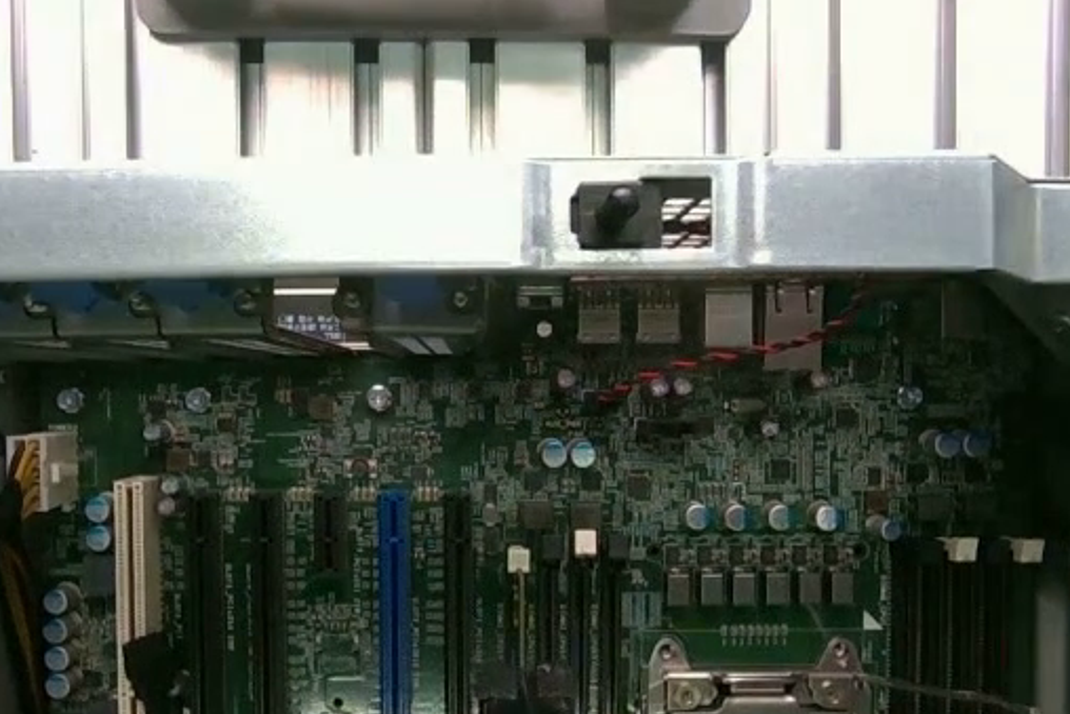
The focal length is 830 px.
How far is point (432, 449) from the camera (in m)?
0.269
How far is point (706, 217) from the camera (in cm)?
11.9
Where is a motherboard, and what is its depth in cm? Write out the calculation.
Pixel: (350, 542)
Edge pixels: (49, 571), (982, 562)
Apparent span = √((982 - 49)² + (571 - 562)²) = 933 px
Real span ≈ 30.3 cm
Depth = focal length × real span / apparent span = 830 × 30.3 / 933 = 27.0 cm
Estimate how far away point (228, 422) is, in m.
0.269
